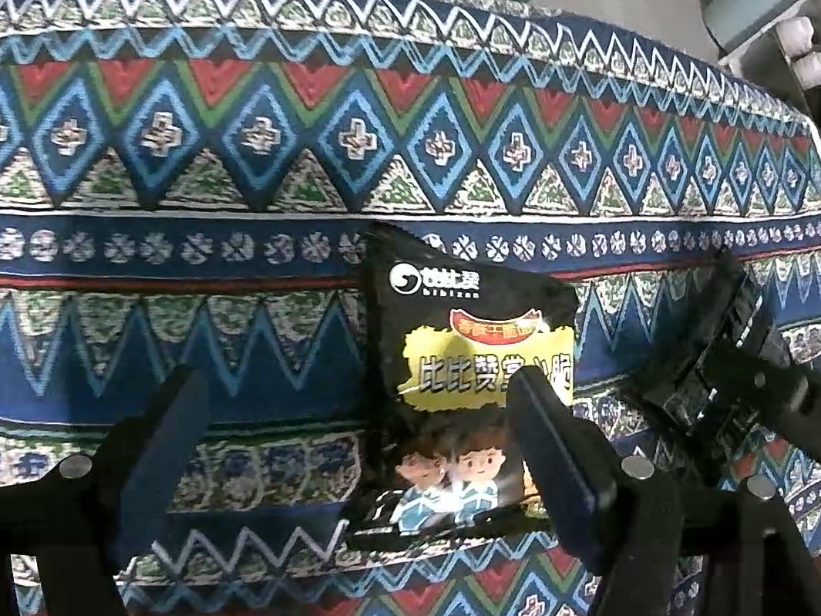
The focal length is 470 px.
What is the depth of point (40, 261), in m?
0.134
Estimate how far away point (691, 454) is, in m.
0.169
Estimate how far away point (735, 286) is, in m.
0.184
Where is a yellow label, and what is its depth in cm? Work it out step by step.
Location: (454, 370)
Opposite edges: (484, 320), (487, 404)
Apparent span = √((487 - 484)² + (404 - 320)²) = 84 px
Real span ≈ 2.8 cm
Distance = focal length · real span / apparent span = 470 · 2.8 / 84 = 15.7 cm
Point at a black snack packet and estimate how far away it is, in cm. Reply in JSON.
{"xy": [449, 331], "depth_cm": 15.0}
